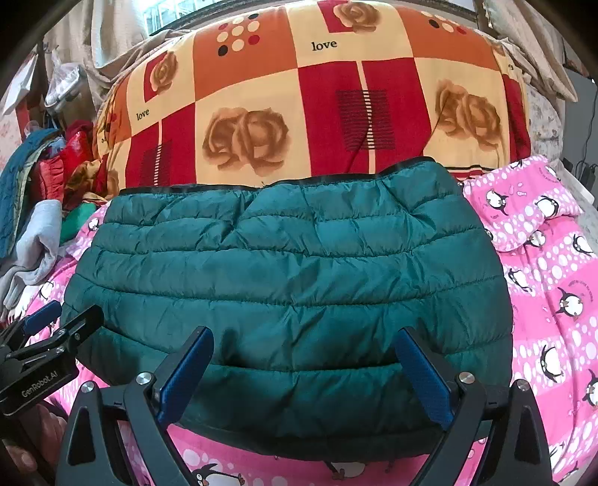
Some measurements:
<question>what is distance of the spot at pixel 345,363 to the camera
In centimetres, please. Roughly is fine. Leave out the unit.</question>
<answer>12</answer>
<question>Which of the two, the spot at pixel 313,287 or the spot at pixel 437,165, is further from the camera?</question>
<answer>spot at pixel 437,165</answer>
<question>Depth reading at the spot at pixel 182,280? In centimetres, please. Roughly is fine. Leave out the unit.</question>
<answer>15</answer>
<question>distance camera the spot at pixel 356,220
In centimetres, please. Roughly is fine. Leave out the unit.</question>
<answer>19</answer>
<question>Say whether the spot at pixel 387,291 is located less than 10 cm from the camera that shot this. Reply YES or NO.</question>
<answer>NO</answer>
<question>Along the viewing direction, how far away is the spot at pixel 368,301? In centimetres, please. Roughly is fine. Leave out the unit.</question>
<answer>14</answer>
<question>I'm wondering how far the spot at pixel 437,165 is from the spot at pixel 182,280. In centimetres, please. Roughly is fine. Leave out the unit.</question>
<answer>26</answer>
